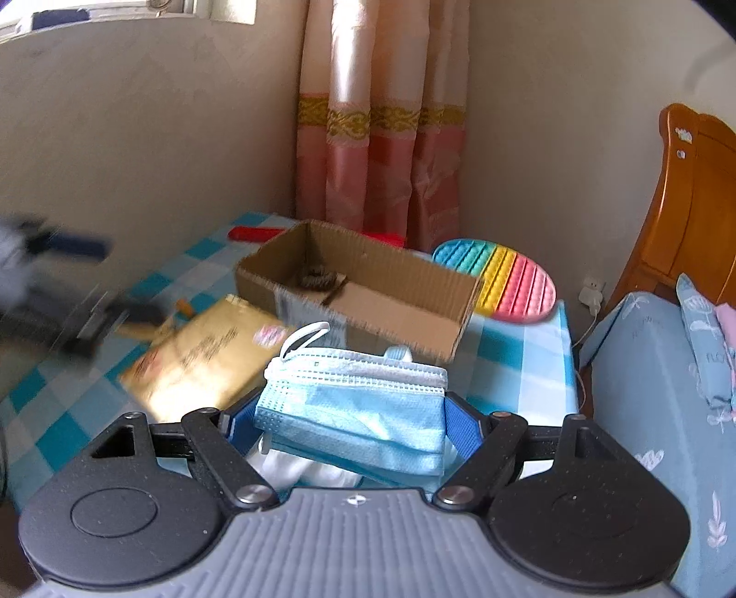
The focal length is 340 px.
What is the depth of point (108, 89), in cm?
24.1
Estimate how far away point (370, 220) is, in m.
0.68
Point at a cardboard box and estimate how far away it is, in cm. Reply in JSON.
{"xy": [392, 297], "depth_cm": 40.6}
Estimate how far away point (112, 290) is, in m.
0.37
